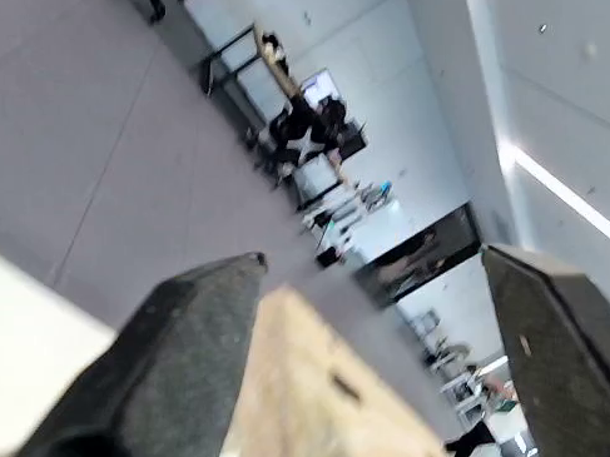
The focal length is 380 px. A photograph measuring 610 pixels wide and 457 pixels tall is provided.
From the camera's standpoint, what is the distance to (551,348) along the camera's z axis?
0.060 metres

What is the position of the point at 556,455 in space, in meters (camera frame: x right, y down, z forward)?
(0.044, 0.040, 0.060)

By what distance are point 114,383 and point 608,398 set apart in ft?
0.227

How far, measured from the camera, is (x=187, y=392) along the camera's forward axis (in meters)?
0.067

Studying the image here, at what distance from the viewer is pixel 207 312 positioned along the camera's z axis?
75 mm

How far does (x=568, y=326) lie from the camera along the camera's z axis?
0.185 feet

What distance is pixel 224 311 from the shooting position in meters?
0.082

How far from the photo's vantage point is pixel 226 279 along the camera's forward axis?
0.083m

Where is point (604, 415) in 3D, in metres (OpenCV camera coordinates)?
(0.042, 0.026, 0.048)

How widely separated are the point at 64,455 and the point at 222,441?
3.5 cm

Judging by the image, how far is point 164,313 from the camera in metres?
0.067

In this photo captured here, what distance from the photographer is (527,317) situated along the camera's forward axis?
69mm

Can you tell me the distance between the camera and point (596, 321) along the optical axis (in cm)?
5.5

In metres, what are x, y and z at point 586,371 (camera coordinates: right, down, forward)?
(0.043, 0.022, 0.052)
